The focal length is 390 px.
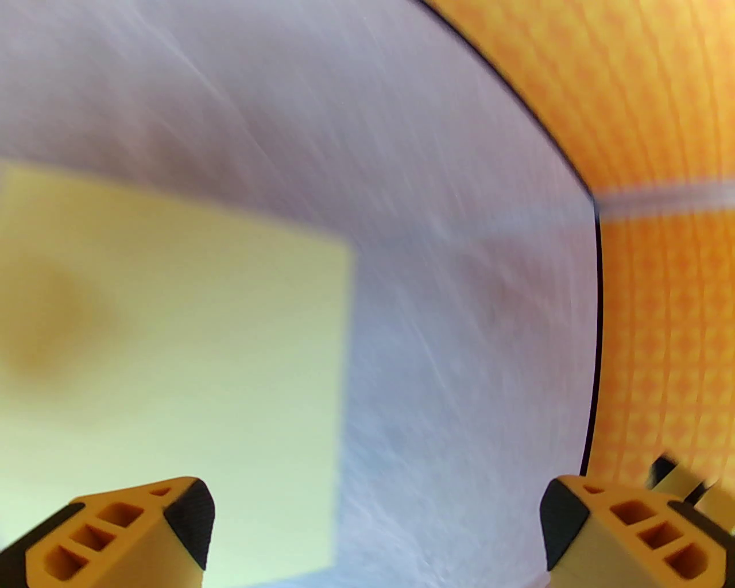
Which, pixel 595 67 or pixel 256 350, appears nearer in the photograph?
pixel 256 350

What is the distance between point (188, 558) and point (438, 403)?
0.710ft

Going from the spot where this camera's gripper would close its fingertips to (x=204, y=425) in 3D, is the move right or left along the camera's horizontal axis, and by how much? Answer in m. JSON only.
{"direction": "left", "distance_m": 0.068}

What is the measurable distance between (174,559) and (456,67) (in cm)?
40.2

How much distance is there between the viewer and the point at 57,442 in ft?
0.359

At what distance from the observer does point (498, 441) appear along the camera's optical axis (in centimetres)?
32.5

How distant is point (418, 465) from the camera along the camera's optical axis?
25.2 centimetres

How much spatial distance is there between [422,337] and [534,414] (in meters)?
0.214

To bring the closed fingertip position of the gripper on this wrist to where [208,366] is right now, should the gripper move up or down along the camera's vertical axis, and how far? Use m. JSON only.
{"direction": "up", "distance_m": 0.020}

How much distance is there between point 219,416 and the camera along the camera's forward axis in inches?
6.42

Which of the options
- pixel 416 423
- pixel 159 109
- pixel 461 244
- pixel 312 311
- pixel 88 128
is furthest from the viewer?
pixel 461 244

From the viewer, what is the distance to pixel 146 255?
0.467ft

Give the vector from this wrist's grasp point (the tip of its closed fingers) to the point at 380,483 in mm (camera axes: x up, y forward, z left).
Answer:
(-65, 136, -15)

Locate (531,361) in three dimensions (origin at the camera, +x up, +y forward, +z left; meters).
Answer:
(-0.054, 0.372, -0.172)

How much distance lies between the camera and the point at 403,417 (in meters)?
0.242

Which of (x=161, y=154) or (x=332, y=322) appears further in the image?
(x=332, y=322)

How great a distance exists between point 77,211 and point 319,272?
0.420ft

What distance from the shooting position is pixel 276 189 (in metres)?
0.186

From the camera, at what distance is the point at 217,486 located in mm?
159

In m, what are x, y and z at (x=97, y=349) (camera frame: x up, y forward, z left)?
(-0.016, 0.127, 0.109)

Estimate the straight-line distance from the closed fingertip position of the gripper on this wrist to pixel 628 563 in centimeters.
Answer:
7.2

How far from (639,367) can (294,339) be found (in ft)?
2.117

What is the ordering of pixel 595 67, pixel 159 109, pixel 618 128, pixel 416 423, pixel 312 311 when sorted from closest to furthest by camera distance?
pixel 159 109
pixel 312 311
pixel 416 423
pixel 595 67
pixel 618 128

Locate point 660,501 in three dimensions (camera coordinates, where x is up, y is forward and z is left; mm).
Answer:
(-46, 61, -71)

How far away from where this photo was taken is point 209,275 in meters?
0.162

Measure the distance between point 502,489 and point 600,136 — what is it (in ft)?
1.693
